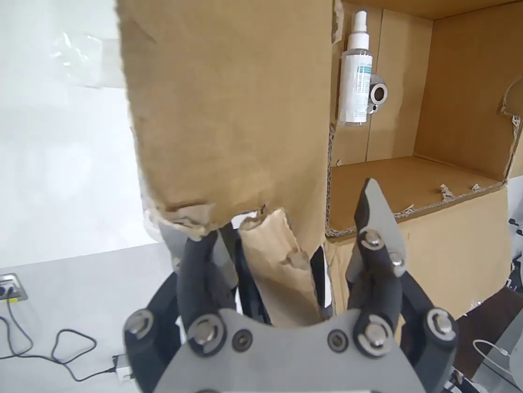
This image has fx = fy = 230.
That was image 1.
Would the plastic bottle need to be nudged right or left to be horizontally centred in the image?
left

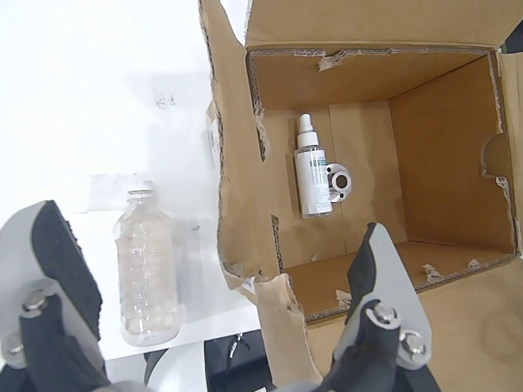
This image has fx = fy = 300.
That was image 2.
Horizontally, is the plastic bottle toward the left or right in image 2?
left

